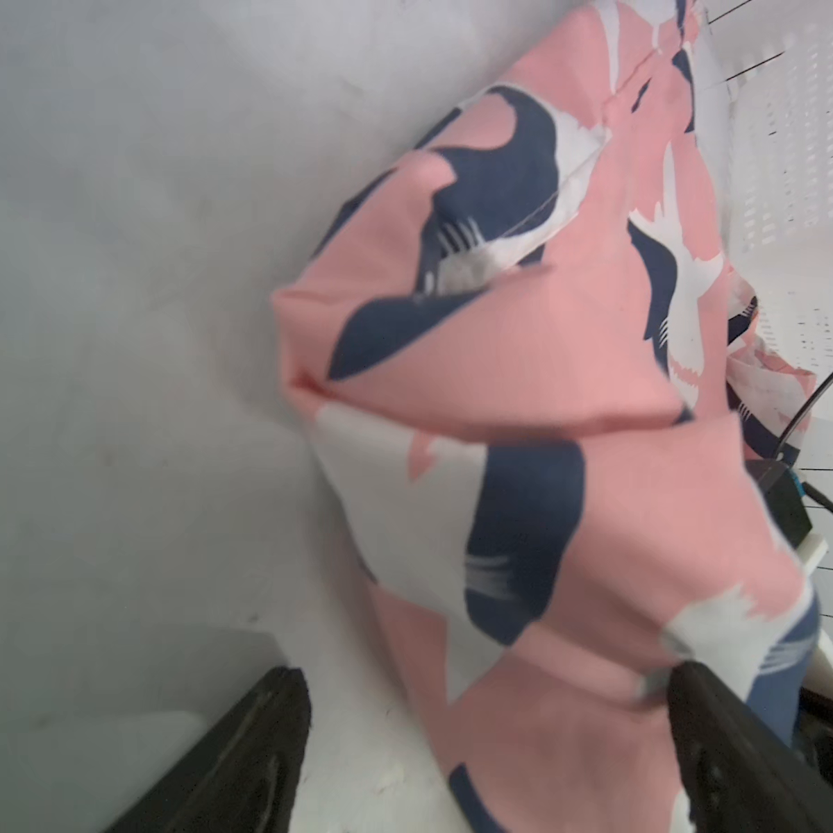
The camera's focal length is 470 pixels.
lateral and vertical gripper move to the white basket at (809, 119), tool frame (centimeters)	25.7 right; 11.5 up
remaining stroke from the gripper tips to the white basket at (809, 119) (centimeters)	33.5
